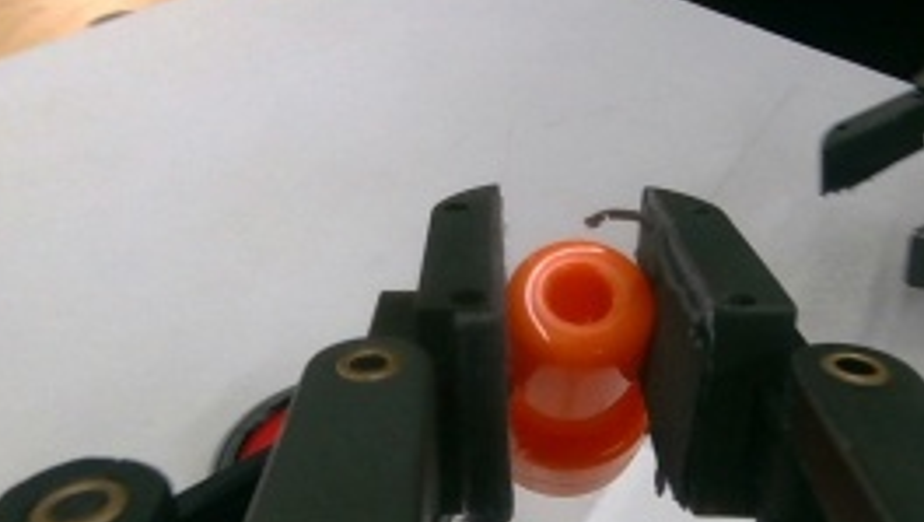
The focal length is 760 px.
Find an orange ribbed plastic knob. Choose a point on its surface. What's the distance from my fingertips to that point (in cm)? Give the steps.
Where the fingertips would meet: pixel (551, 293), depth: about 10.8 cm
Orange ribbed plastic knob: pixel (575, 285), depth: about 10.1 cm
Ahead = object depth - fingertip depth = 10.1 - 10.8 = -0.7 cm
Right of the fingertips: about 0.3 cm
Down from the fingertips: about -0.1 cm
Straight-line distance = sqrt(ahead^2 + right^2 + down^2) = sqrt((-0.7)^2 + 0.3^2 + (-0.1)^2) = 0.8 cm
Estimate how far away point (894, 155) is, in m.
0.263
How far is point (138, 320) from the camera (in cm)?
24.6
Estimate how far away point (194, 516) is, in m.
0.070
